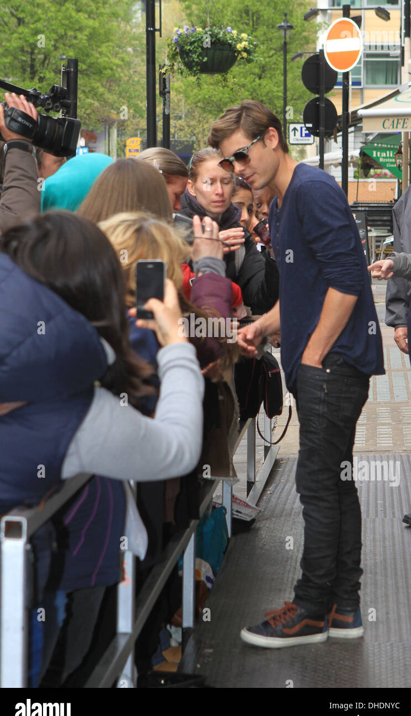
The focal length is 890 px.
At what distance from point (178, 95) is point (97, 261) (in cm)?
5076

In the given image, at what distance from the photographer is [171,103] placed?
53.2 m

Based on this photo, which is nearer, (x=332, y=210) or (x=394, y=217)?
(x=332, y=210)

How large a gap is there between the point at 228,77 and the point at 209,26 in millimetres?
6456

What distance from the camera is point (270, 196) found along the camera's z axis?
4.00 m

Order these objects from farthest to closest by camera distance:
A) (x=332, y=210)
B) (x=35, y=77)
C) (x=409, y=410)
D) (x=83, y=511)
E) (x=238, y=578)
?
(x=35, y=77) > (x=409, y=410) > (x=238, y=578) > (x=332, y=210) > (x=83, y=511)

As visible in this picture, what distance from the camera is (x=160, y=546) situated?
282cm

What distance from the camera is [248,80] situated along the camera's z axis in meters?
39.8

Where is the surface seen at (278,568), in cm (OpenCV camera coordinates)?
(35, 102, 428)

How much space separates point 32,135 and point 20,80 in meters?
34.6

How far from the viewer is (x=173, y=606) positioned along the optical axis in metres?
3.45

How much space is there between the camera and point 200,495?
11.4 ft

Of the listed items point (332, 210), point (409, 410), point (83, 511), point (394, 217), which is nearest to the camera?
point (83, 511)

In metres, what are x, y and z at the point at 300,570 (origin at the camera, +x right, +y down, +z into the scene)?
(0.45, 1.02, 4.23)

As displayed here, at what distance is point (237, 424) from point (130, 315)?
1.96 m

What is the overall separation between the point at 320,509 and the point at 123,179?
1.44m

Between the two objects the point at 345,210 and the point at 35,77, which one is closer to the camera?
the point at 345,210

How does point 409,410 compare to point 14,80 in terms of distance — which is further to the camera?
point 14,80

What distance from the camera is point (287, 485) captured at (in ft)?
19.1

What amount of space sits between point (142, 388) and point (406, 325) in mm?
3041

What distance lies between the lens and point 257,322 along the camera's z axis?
12.2 ft

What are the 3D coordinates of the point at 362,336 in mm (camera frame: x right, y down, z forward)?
(590, -82, 3334)

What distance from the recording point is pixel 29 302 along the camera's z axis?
1730mm
